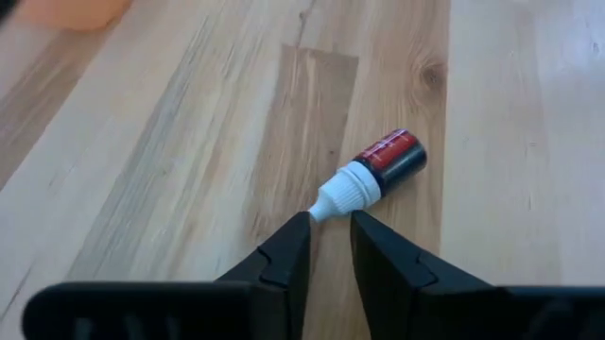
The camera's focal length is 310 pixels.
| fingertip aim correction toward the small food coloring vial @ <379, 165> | Right 1.7 centimetres; up 2.1 centimetres |
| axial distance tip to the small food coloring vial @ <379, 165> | 0.7 centimetres |
